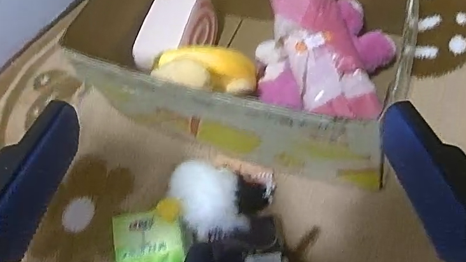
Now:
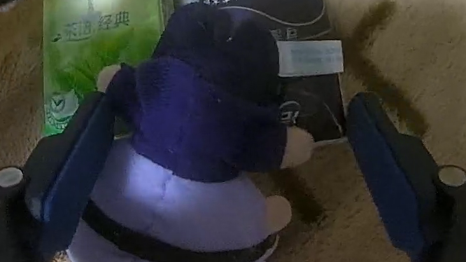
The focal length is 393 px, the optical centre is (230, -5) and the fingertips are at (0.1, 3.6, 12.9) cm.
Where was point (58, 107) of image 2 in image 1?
out of view
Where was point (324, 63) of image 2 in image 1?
out of view
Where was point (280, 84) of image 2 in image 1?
out of view
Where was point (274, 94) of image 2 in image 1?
out of view
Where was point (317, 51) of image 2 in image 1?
[269, 260]
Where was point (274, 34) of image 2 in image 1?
[245, 253]
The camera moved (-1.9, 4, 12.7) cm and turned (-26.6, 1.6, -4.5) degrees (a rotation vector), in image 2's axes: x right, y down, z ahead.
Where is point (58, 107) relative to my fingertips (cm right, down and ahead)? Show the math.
Same point in image 1: out of view, so can't triangulate
Depth ~ 13.3 cm
Right of the camera ~ -6.4 cm
Down from the camera ~ 4.2 cm
Offset = (right, down, depth) - fingertips = (-6.4, 4.2, 13.3) - (0.1, 3.6, 12.9) = (-6.5, 0.6, 0.4) cm
Would the fingertips close on that exact spot? no
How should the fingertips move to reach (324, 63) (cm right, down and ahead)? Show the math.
Same point in image 1: out of view, so can't triangulate
Depth ~ 12.3 cm
Right of the camera = (x - centre x) * depth / focal length = (324 - 230) * 12.3 / 393 = 2.9 cm
Down from the camera = (y - centre y) * depth / focal length = (63 - (-5)) * 12.3 / 393 = 2.1 cm
Offset = (right, down, depth) - fingertips = (2.9, 2.1, 12.3) - (0.1, 3.6, 12.9) = (2.8, -1.5, -0.6) cm
Would the fingertips close on that exact spot? maybe
